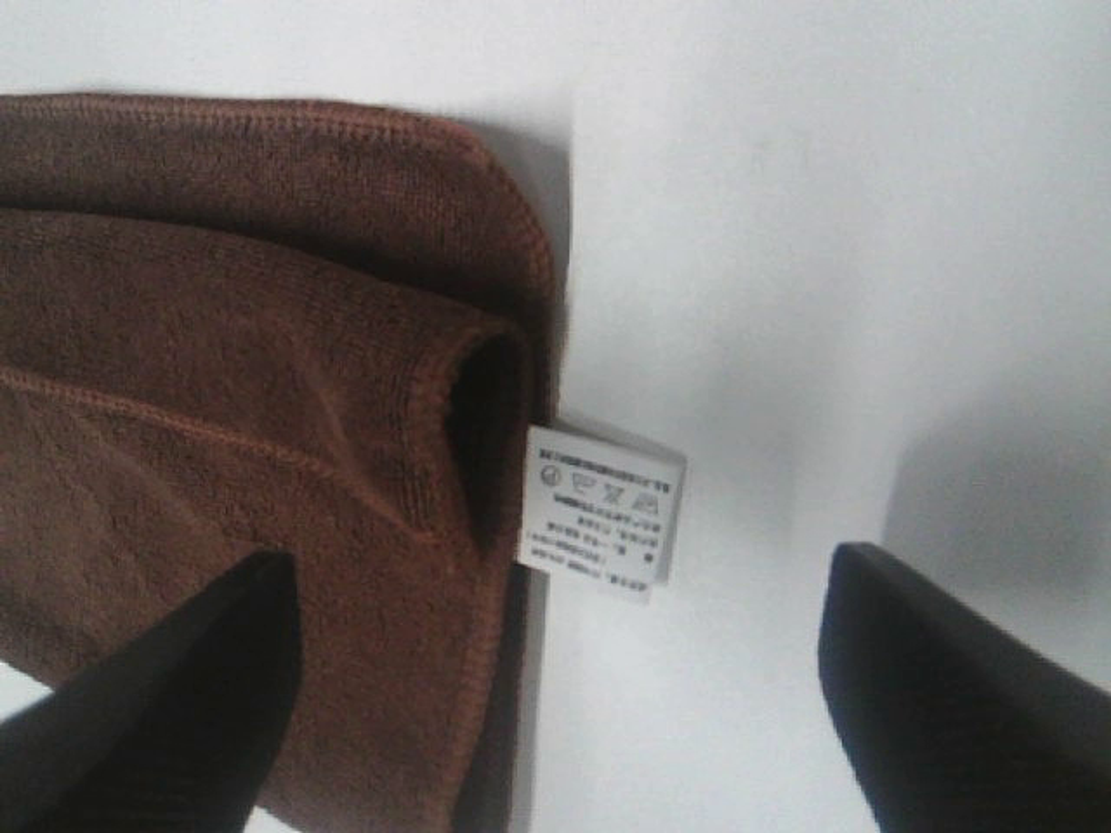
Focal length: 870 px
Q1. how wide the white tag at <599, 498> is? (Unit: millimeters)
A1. 25

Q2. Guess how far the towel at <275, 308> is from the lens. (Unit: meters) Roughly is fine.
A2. 0.14

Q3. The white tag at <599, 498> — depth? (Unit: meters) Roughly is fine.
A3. 0.14

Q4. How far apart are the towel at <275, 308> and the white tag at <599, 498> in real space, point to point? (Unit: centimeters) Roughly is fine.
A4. 6

